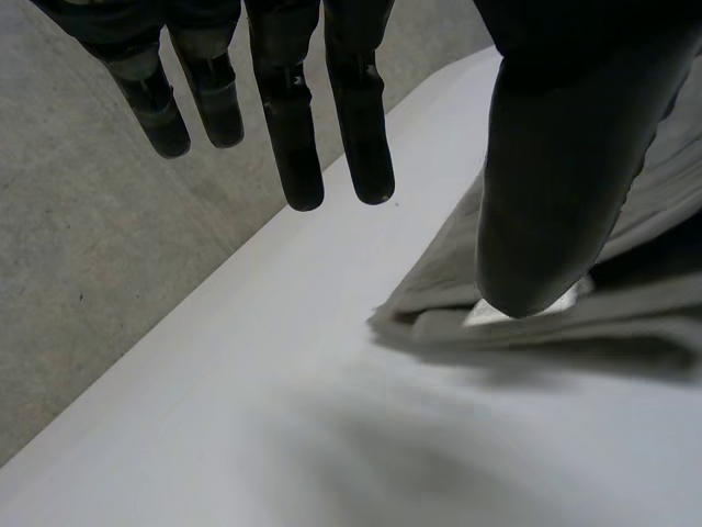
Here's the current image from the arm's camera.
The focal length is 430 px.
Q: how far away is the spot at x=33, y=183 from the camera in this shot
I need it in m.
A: About 0.560 m.
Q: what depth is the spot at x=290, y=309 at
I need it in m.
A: Maybe 0.439 m.
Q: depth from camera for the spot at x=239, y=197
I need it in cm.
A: I'd say 73.5 cm.
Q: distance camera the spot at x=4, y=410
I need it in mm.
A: Approximately 549 mm.
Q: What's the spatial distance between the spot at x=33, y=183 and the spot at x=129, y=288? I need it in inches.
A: It comes to 7.2 in.
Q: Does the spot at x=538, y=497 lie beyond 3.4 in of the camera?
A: yes
